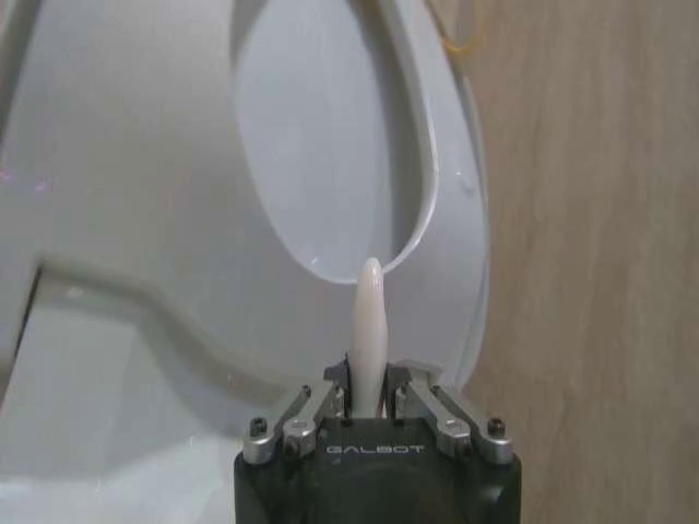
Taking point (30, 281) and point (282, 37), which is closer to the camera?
point (30, 281)

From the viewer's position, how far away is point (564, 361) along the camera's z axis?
565mm

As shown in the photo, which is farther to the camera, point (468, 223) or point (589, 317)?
point (589, 317)

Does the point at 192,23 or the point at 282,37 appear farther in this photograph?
the point at 282,37

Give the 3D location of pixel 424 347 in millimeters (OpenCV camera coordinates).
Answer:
(74, 60, 355)

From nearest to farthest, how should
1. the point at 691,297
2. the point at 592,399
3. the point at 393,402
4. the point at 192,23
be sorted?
the point at 393,402 < the point at 192,23 < the point at 691,297 < the point at 592,399

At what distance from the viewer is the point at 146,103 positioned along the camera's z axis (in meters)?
0.206

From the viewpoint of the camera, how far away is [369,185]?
386 mm

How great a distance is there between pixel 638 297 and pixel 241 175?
0.566m

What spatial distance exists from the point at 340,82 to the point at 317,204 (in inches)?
4.43

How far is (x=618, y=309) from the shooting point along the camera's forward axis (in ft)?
1.717

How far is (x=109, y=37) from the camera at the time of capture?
0.638 feet

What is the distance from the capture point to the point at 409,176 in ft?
1.267

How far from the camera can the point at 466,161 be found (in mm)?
389

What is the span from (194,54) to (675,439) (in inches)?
24.36

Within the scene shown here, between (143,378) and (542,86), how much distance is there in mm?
769

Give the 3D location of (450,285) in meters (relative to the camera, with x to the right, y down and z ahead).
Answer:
(0.100, 0.013, 0.353)

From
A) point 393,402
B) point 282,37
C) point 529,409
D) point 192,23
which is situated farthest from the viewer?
point 529,409

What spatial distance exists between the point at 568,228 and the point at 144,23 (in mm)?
637

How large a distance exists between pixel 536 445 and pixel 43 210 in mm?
648

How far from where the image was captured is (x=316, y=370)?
0.291 metres

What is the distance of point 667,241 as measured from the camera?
49.6cm

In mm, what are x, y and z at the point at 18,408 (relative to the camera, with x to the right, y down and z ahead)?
(-179, 57, 194)
